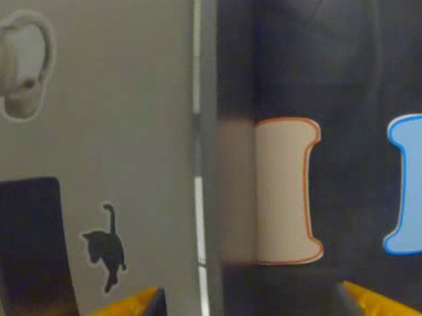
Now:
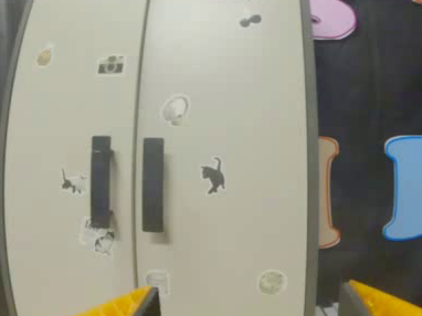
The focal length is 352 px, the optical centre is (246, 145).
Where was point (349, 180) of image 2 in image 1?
[338, 174]
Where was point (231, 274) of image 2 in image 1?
out of view
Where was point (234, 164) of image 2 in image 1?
hidden
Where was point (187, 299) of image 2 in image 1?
out of view
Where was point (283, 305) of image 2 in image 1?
out of view
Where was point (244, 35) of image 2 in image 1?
out of view
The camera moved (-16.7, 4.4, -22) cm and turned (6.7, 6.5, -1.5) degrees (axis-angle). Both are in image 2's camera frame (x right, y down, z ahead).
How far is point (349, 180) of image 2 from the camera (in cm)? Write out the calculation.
In image 1: (338, 174)
Lens distortion: too large to triangulate
Depth: about 87.0 cm
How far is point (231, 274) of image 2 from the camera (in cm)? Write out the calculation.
In image 1: out of view, so can't triangulate
Depth: about 49.7 cm
